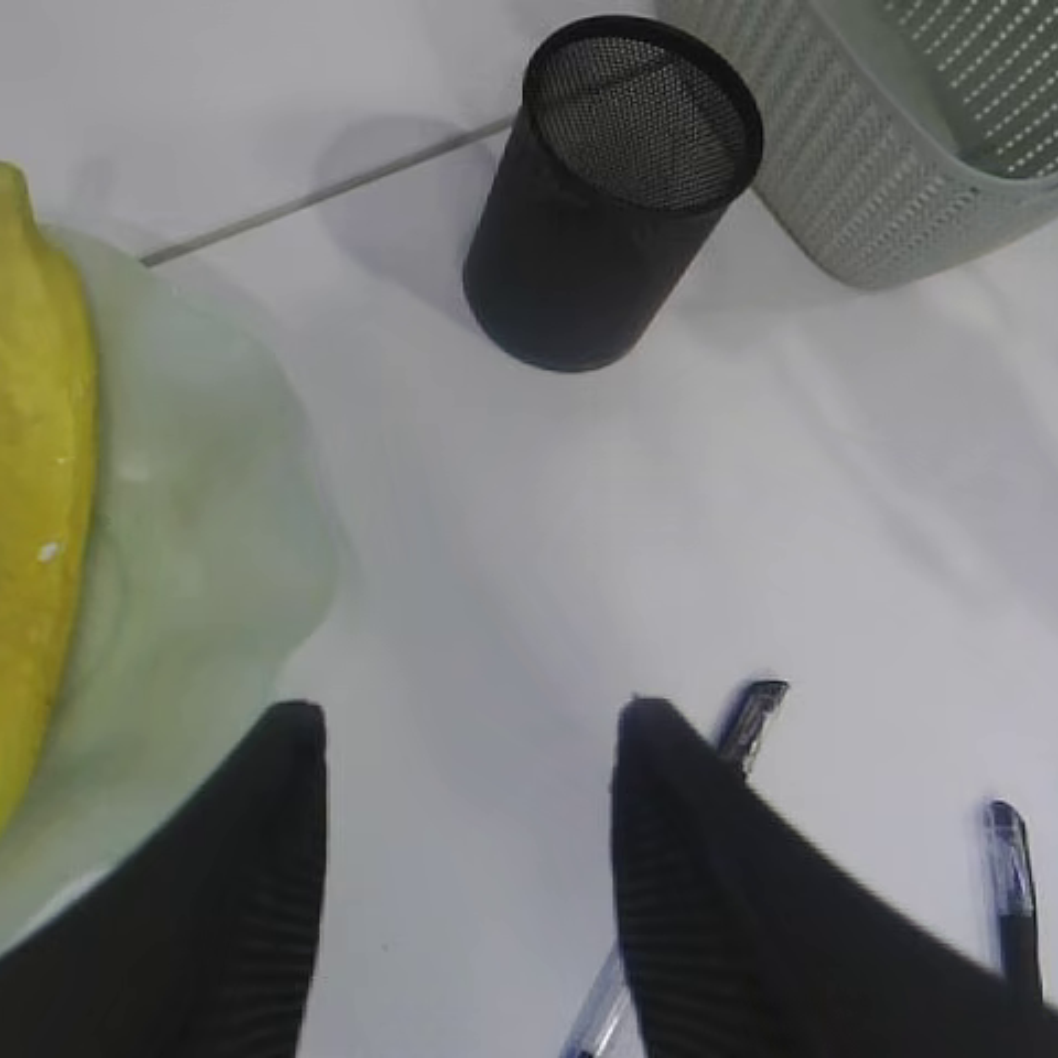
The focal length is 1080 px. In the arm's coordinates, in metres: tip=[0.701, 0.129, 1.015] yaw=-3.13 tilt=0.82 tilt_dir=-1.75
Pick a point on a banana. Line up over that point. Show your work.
Banana: pixel (1, 530)
Spot straight below the gripper: (305, 918)
Error right in the picture ≈ -0.098 m
Error up in the picture ≈ 0.101 m
Picture right, in the arm's axes = (cos(yaw), sin(yaw)) = (cos(-3.13), sin(-3.13)) = (-1.000, -0.012)
Picture up, in the arm's axes = (-sin(yaw), cos(yaw)) = (0.012, -1.000)
Move = error right × picture right + error up × picture up = -0.098 × (-1.000, -0.012) + 0.101 × (0.012, -1.000) = (0.099, -0.100) m
Goal = tip + move = (0.701, 0.129) + (0.099, -0.100) = (0.800, 0.029) m
Distance to move = √(0.099² + (-0.100)²) = 0.141 m
Lined up already (within 0.02 m)? 0.141 ≥ 0.02, so no
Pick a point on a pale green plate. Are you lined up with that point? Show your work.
Pale green plate: pixel (232, 463)
Spot straight below the gripper: (305, 918)
Error right in the picture ≈ -0.035 m
Error up in the picture ≈ 0.136 m
Picture right, in the arm's axes = (cos(yaw), sin(yaw)) = (cos(-3.13), sin(-3.13)) = (-1.000, -0.012)
Picture up, in the arm's axes = (-sin(yaw), cos(yaw)) = (0.012, -1.000)
Move = error right × picture right + error up × picture up = -0.035 × (-1.000, -0.012) + 0.136 × (0.012, -1.000) = (0.037, -0.136) m
Goal = tip + move = (0.701, 0.129) + (0.037, -0.136) = (0.738, -0.007) m
Distance to move = √(0.037² + (-0.136)²) = 0.141 m
Lined up (within 0.02 m)? 0.141 ≥ 0.02, so no
